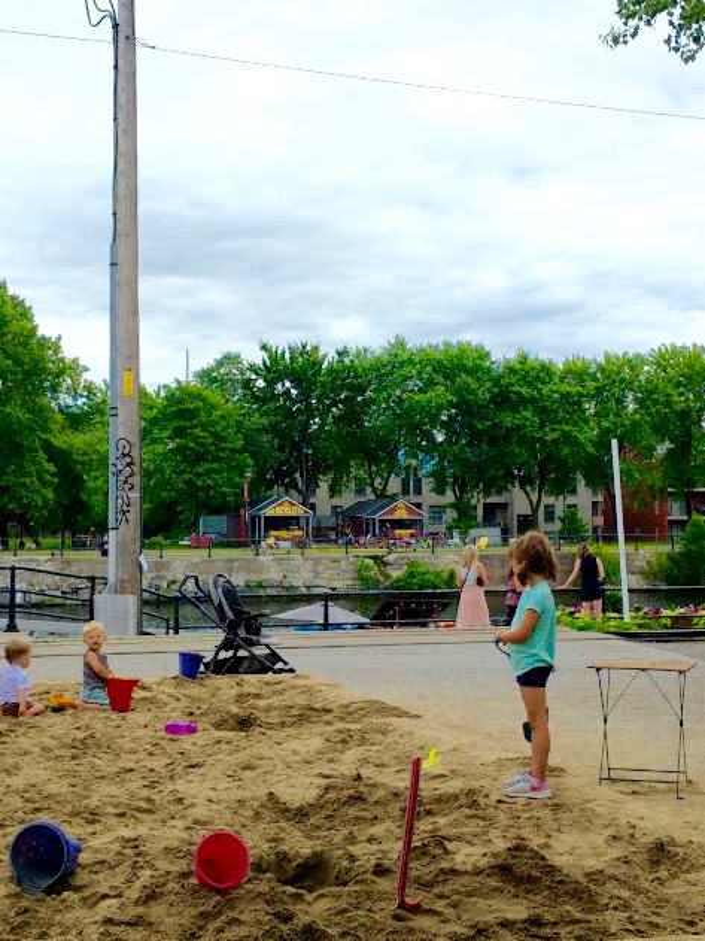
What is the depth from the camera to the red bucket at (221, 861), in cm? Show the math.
Edges: (221, 830), (221, 892)
True size across the line of sight: about 27.5 cm
Size in pixels = 892 - 830 = 62 px
Focal length: about 1160 px
Depth = focal length * true size / size in pixels = 1160 * 27.5 / 62 = 514.5 cm
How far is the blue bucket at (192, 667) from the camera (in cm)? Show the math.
Edges: (190, 651), (190, 680)
True size across the line of sight: about 29.6 cm
Size in pixels = 680 - 651 = 29 px
Depth = focal length * true size / size in pixels = 1160 * 29.6 / 29 = 1184.0 cm
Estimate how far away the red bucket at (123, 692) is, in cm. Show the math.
Edges: (122, 677), (122, 713)
True size across the line of sight: about 31.6 cm
Size in pixels = 713 - 677 = 36 px
Depth = focal length * true size / size in pixels = 1160 * 31.6 / 36 = 1018.2 cm
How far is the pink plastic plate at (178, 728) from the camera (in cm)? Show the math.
Edges: (163, 729), (197, 728)
True size across the line of sight: about 27.3 cm
Size in pixels = sqrt((197 - 163)^2 + (729 - 728)^2) = 34 px
Depth = focal length * true size / size in pixels = 1160 * 27.3 / 34 = 931.4 cm
